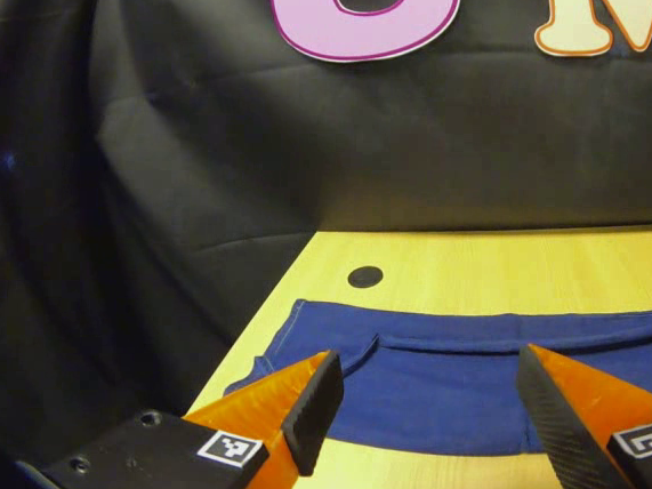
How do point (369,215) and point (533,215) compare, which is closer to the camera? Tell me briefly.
point (533,215)
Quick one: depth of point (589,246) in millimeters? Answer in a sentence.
The depth is 458 millimeters.
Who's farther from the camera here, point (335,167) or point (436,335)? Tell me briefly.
Farther: point (335,167)
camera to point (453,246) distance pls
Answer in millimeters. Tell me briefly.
565 millimeters.
